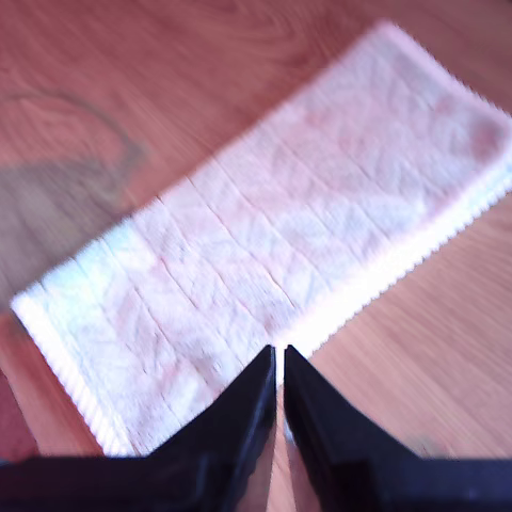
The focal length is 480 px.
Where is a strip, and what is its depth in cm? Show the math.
Location: (275, 244)
Endpoints: (71, 393), (473, 94)
Apparent size = √((473 - 71)² + (393 - 94)²) = 501 px
True size ≈ 27.9 cm
Distance from the camera = focal length × true size / apparent size = 480 × 27.9 / 501 = 26.7 cm
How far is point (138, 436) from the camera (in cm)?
23.1
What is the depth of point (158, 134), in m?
0.342
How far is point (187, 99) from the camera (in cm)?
35.4
